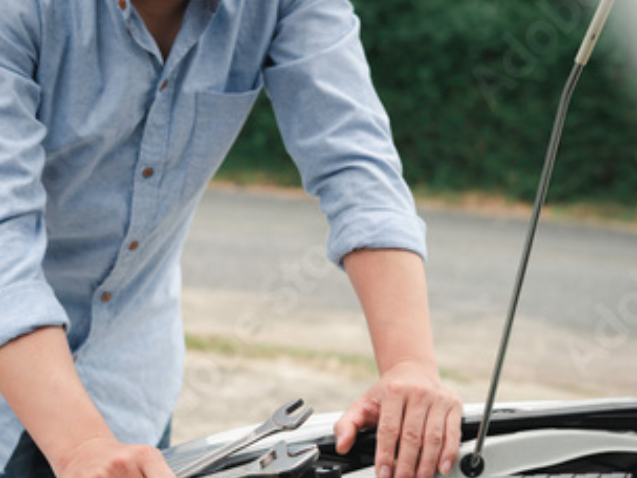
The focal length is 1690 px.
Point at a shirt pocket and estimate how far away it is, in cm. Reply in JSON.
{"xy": [214, 133], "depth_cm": 223.3}
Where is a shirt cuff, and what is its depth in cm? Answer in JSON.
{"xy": [11, 317], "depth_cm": 189.6}
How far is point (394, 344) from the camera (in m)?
2.11
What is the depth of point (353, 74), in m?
2.26
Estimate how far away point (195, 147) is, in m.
2.22
